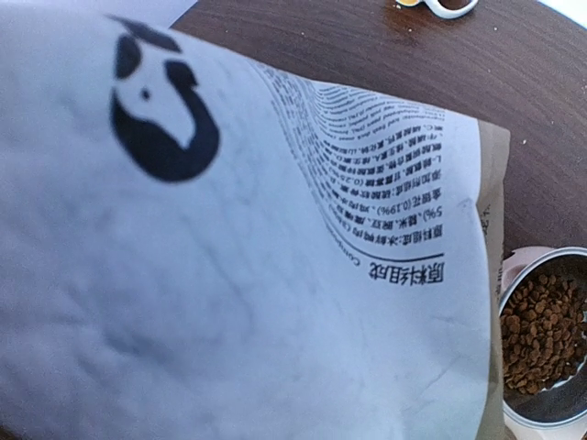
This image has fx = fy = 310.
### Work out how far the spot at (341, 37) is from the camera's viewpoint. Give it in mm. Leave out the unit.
356

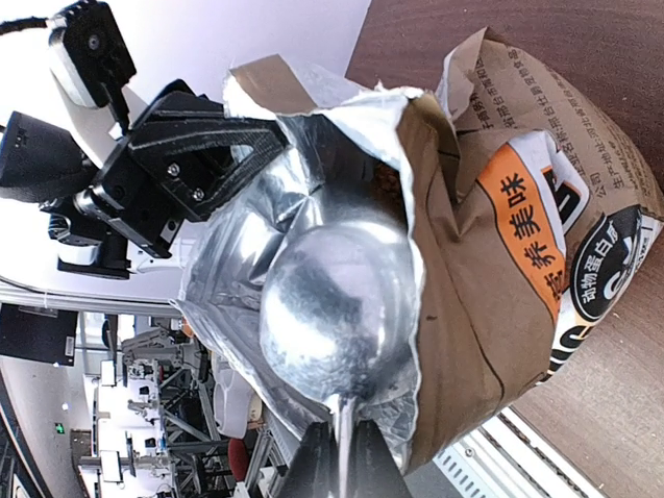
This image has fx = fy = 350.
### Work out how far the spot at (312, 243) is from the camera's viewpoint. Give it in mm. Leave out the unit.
95

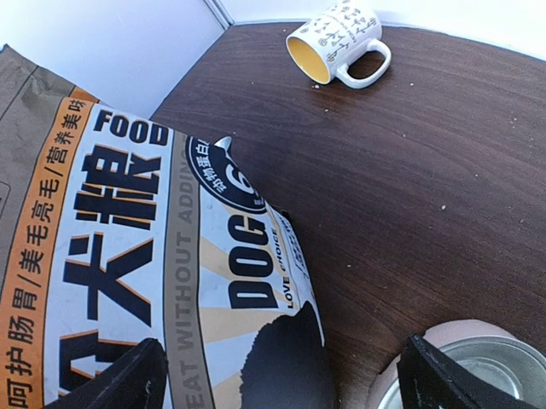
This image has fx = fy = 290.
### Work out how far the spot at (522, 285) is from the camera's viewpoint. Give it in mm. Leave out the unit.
191

